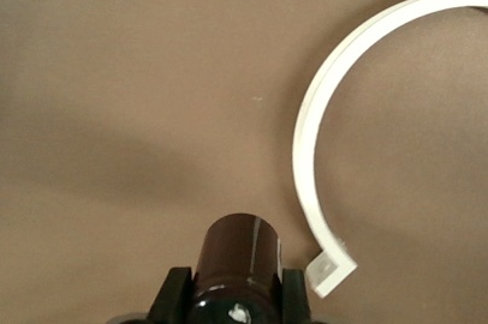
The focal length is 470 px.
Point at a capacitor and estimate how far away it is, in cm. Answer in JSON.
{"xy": [236, 274], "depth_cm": 13.9}
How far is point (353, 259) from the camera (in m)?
0.26
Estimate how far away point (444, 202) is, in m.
0.25
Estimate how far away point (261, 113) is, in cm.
23.5
